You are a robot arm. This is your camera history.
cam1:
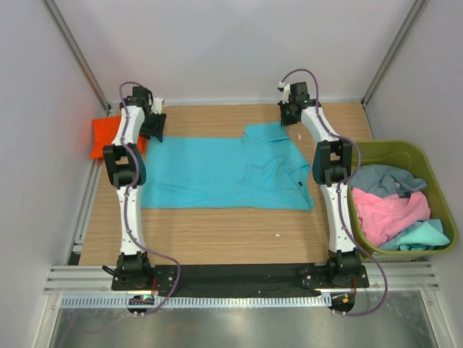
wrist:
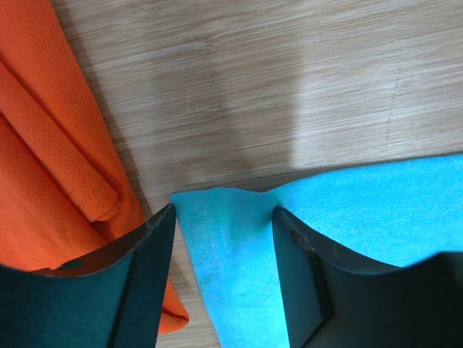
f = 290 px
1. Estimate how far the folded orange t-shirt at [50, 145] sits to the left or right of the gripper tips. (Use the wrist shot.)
Left 2.8 inches.
